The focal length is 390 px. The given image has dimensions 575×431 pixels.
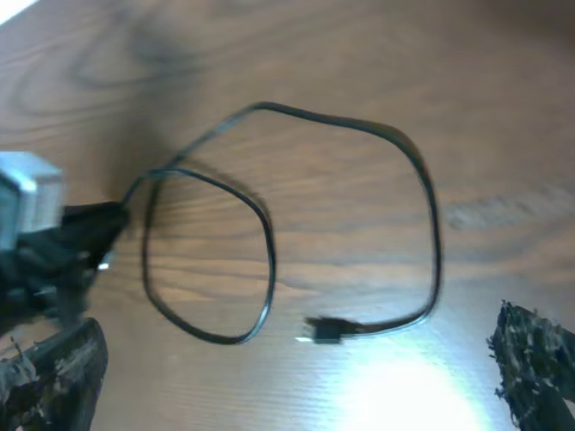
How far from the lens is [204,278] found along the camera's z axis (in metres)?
0.35

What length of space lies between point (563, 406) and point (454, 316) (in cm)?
19.3

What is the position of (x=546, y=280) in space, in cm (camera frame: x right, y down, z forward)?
(15.6, 3.9, 23.2)

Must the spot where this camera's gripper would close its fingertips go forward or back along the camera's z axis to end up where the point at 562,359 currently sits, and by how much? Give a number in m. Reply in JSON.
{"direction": "back", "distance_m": 0.022}

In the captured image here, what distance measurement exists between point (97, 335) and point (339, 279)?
0.22 m

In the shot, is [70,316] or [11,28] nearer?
[70,316]

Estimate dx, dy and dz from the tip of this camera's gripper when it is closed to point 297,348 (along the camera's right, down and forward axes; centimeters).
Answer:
(0.8, 7.2, 21.5)

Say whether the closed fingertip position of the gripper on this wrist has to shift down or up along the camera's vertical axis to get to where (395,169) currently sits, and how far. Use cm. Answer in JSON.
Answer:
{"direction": "up", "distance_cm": 6.6}

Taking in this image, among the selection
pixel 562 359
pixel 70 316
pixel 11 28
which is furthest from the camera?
pixel 11 28

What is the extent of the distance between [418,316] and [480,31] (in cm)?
19.0

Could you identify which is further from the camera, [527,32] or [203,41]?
[203,41]

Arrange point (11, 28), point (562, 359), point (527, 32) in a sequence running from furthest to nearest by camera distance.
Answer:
1. point (11, 28)
2. point (527, 32)
3. point (562, 359)

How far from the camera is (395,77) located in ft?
0.87

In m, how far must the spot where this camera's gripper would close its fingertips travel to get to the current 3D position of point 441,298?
0.20

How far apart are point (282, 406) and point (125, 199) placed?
0.24 m

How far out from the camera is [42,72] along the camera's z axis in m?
0.44

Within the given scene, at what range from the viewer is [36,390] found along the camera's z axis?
0.231 feet

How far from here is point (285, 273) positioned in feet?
1.02

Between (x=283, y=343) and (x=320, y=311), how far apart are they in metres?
0.04

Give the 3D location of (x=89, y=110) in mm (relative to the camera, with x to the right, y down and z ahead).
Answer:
(-209, -111, 408)

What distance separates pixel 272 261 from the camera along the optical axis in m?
0.32

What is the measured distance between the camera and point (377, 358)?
281mm

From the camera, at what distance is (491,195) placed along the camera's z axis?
0.799 ft

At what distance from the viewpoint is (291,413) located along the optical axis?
315 millimetres

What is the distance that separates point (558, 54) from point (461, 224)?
113mm

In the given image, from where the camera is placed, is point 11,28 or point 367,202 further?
point 11,28

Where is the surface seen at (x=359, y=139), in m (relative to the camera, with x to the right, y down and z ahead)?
(0.052, -0.055, 0.280)
